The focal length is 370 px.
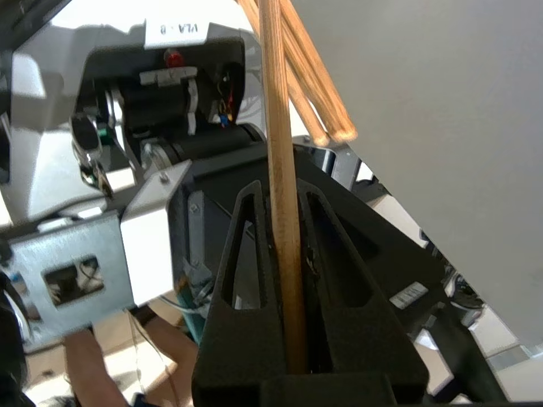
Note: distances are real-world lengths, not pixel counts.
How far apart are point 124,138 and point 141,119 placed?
0.048 meters

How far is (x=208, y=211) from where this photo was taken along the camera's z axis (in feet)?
1.329

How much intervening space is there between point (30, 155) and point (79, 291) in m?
0.294

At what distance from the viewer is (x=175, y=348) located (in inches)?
54.44

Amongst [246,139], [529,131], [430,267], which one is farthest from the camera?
[246,139]

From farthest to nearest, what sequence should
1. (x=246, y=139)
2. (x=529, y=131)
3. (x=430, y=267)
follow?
(x=246, y=139)
(x=430, y=267)
(x=529, y=131)

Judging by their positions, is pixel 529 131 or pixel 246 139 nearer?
pixel 529 131

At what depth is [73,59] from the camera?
46.8cm

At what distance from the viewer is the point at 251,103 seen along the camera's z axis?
27.70 inches

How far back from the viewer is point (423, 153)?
18.0cm

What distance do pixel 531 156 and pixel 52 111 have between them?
0.555 metres

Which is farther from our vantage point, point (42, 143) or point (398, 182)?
point (42, 143)

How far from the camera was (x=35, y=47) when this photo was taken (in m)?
0.443

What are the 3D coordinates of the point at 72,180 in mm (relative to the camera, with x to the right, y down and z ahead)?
(-353, -41, 626)

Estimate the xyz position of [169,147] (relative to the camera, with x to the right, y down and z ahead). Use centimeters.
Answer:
(-13.7, -7.5, 48.4)

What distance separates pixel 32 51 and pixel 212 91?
1.102 feet

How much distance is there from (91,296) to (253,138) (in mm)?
292

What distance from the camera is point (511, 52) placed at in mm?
151

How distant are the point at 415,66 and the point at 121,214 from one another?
11.58 inches

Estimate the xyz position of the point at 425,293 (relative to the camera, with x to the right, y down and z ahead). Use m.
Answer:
(0.131, 0.077, 0.322)

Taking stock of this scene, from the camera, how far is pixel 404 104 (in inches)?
7.21

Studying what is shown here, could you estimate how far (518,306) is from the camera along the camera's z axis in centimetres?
15.8

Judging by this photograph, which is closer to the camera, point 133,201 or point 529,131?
point 529,131
